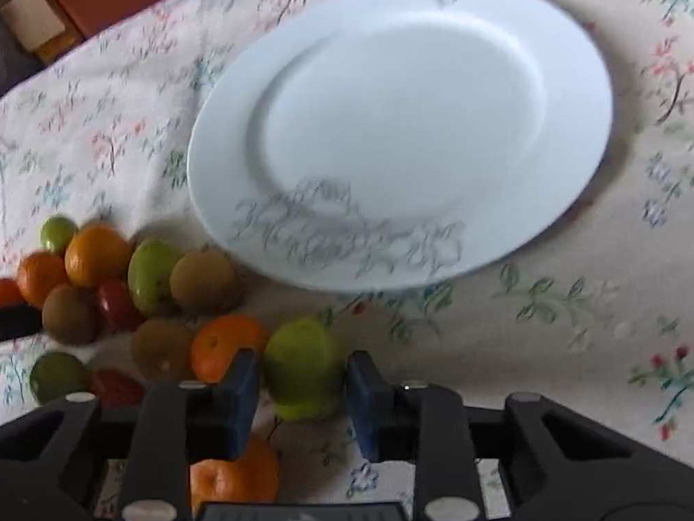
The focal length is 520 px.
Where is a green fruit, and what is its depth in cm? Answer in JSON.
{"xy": [304, 361], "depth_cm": 15.9}
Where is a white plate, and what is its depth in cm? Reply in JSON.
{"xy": [404, 130], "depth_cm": 22.6}
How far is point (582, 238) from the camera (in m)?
0.17
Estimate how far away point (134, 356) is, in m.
0.19
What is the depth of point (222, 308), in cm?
20.1
